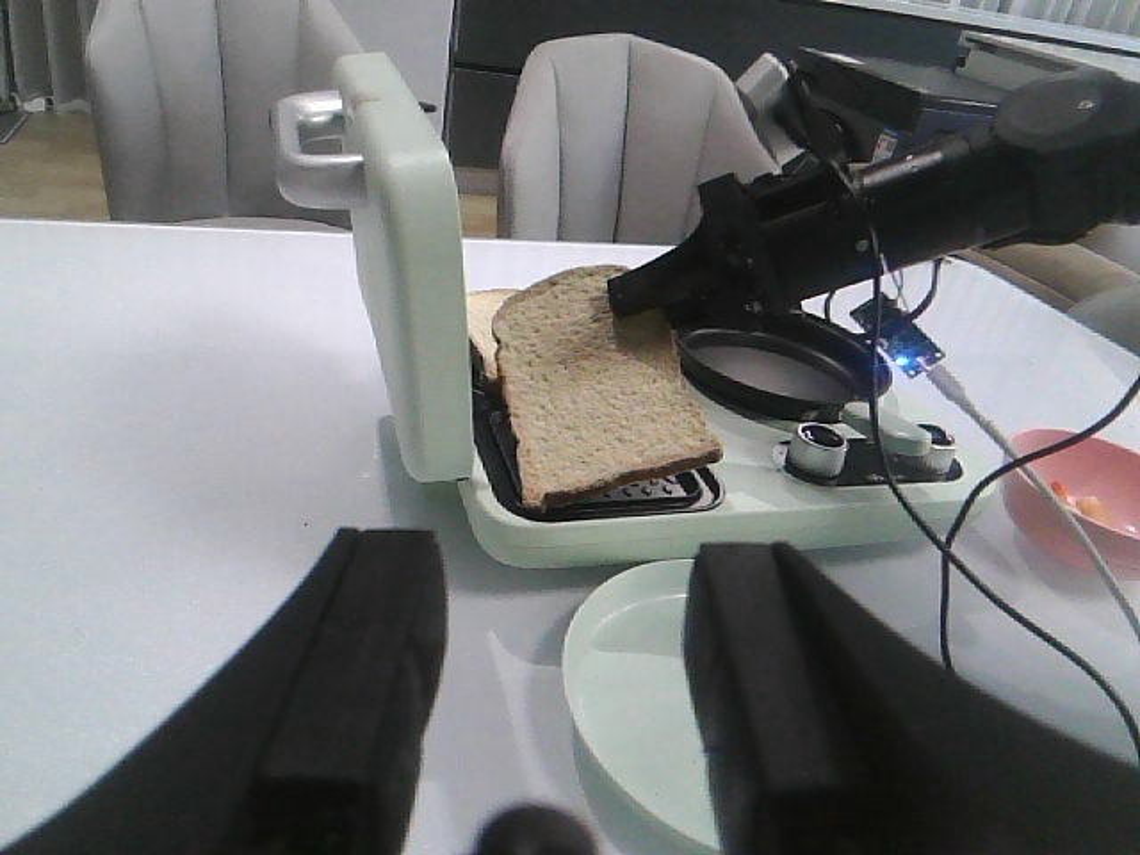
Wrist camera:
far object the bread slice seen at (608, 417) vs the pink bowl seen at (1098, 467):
The pink bowl.
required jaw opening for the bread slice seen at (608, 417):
3.7in.
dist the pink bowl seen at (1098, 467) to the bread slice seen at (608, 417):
16.0in.
